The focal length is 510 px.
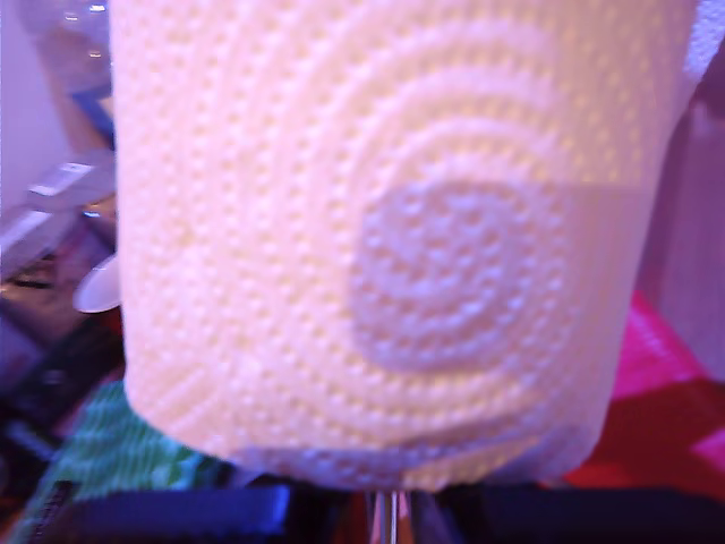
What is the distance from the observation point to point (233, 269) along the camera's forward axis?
0.064 meters

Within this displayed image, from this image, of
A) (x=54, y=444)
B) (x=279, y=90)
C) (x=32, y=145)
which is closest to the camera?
(x=279, y=90)

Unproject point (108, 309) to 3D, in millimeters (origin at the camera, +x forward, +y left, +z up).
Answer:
(399, 203, -24)

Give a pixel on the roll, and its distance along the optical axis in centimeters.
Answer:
(397,251), 6.5 centimeters

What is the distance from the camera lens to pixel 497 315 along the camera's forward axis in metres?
0.069

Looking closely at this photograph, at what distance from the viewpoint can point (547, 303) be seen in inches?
2.73

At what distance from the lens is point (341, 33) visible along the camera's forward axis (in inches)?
2.27

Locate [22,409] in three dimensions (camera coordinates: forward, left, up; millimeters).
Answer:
(382, 259, -98)

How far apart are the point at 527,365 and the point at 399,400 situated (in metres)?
0.019

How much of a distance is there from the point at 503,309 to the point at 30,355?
480 millimetres

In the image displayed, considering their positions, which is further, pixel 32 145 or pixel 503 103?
pixel 32 145

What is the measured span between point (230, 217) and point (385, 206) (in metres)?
0.019

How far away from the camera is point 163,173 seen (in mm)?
65

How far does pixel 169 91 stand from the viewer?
6.1 cm

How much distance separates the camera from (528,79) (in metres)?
0.060

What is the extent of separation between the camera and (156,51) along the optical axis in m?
0.060

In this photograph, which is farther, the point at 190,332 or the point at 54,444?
the point at 54,444
